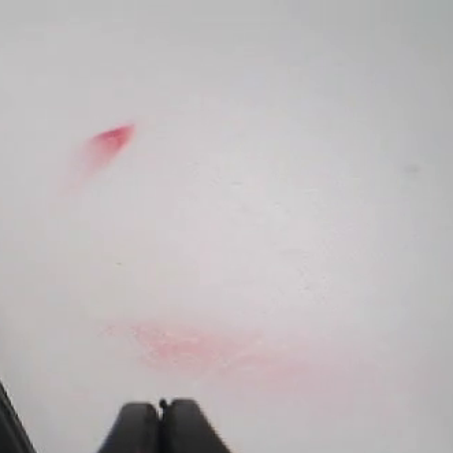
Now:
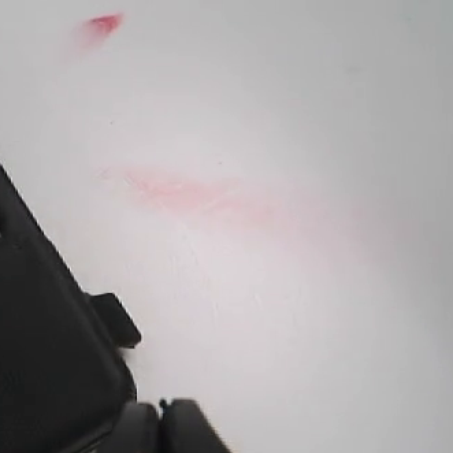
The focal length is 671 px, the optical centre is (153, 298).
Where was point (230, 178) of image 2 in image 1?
[254, 327]
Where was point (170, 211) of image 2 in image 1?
[183, 371]
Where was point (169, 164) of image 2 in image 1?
[182, 313]
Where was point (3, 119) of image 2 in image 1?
[0, 267]
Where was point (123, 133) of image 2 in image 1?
[132, 276]
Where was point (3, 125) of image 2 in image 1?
[0, 274]
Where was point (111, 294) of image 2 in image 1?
out of view
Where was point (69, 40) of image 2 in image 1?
[72, 163]
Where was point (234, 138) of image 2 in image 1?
[260, 275]
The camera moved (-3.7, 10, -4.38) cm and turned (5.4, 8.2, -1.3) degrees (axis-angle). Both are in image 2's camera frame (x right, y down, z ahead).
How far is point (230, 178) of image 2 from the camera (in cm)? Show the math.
In image 1: (254, 327)
Lens distortion: small
Without the rotation = (254, 327) rotated by (-5.4, -8.2, 1.3) degrees = (156, 391)
Disparity in y = 391 - 178 = 213 px
Pixels from centre = 391 - 298 = 93 px
Depth = (focal length * move down - pixels from centre * move ahead) / disparity = (671 * 10 - 93 * (-4.38)) / 213 = (6710 - (-407.34)) / 213 = 7117.34 / 213 = 33.4 cm
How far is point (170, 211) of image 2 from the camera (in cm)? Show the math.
In image 1: (183, 371)
Lens distortion: small
Without the rotation = (183, 371) rotated by (-5.4, -8.2, 1.3) degrees = (84, 436)
Disparity in y = 436 - 211 = 225 px
Pixels from centre = 436 - 298 = 138 px
Depth = (focal length * move down - pixels from centre * move ahead) / disparity = (671 * 10 - 138 * (-4.38)) / 225 = (6710 - (-604.44)) / 225 = 7314.44 / 225 = 32.5 cm
